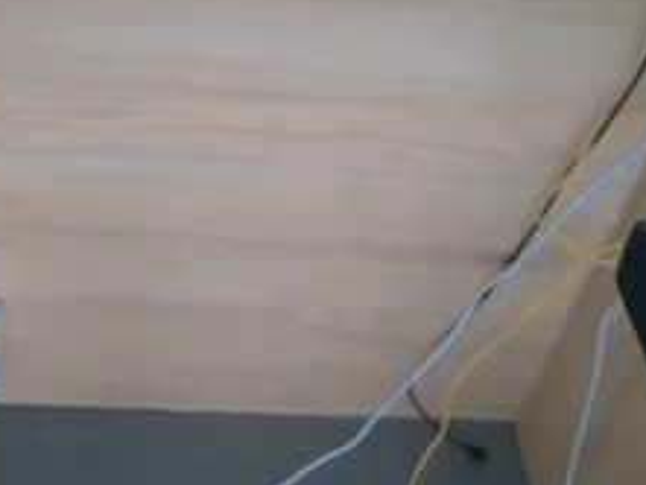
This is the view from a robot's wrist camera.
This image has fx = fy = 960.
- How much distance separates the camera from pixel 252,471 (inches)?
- 49.4 in.
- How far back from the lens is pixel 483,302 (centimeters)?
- 121.7 cm.
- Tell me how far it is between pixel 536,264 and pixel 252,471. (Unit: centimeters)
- 43.4 cm.
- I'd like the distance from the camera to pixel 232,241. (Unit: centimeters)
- 111.5 cm.
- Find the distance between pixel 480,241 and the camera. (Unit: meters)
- 1.154 m.
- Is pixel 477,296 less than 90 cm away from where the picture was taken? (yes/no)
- No.
